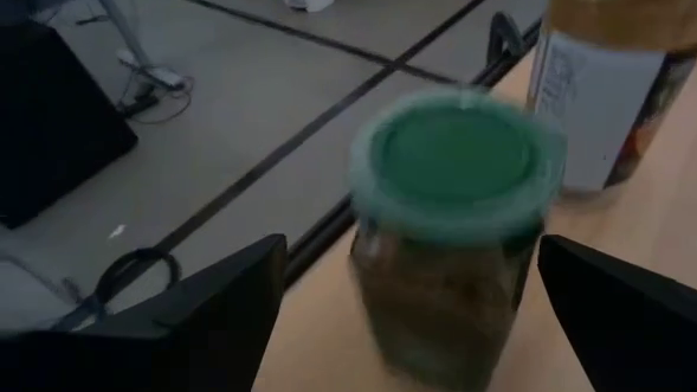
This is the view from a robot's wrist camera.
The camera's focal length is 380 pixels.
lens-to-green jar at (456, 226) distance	7.2 cm
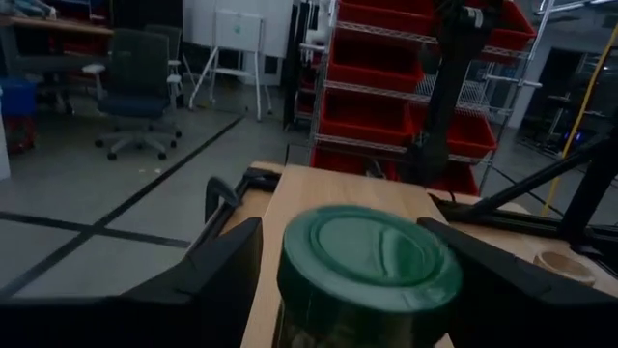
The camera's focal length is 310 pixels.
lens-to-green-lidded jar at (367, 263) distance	7.4 cm
